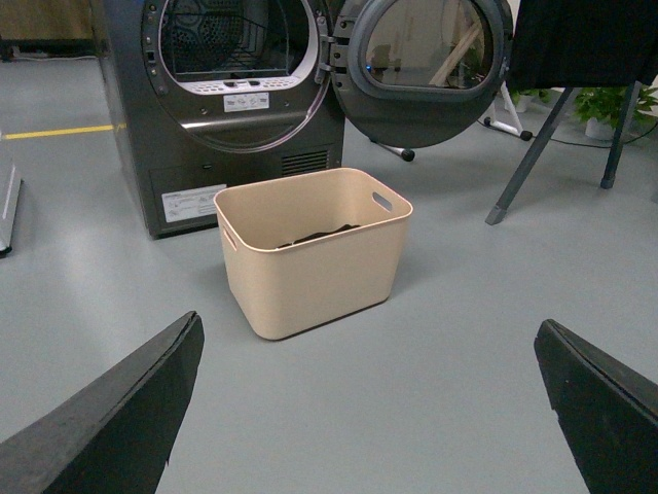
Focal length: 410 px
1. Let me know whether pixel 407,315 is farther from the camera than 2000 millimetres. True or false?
false
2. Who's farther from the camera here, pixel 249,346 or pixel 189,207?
pixel 189,207
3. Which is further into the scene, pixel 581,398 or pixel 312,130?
pixel 312,130
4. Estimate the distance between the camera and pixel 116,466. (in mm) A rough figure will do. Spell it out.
sixty-eight millimetres
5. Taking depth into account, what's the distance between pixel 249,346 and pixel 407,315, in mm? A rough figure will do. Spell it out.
three hundred fifty-nine millimetres
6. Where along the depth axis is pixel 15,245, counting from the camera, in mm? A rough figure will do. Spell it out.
one thousand seventy-three millimetres
